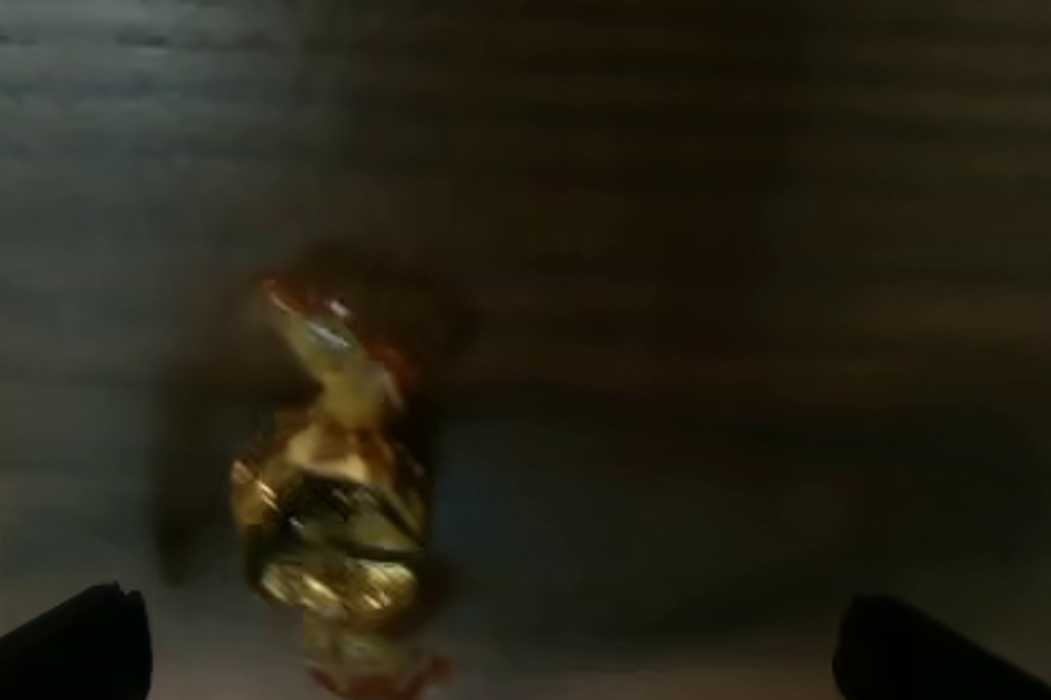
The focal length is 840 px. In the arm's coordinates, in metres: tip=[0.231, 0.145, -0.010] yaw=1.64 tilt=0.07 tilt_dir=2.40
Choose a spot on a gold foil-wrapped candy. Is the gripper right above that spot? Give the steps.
Gold foil-wrapped candy: pixel (337, 518)
Where the gripper would land: (502, 562)
Offset right in the picture: about -0.018 m
Offset up in the picture: about 0.016 m
Picture right, in the arm's axes = (cos(yaw), sin(yaw)) = (cos(1.64), sin(1.64)) = (-0.069, 0.998)
Picture up, in the arm's axes = (-sin(yaw), cos(yaw)) = (-0.998, -0.069)
Move = offset right * picture right + offset up * picture up = -0.018 * (-0.069, 0.998) + 0.016 * (-0.998, -0.069) = (-0.015, -0.019) m
Goal = tip + move = (0.231, 0.145) + (-0.015, -0.019) = (0.216, 0.126) m
Distance to move = sqrt((-0.015)^2 + (-0.019)^2) = 0.024 m
Lined up (within 0.02 m)? 0.024 >= 0.02, so no
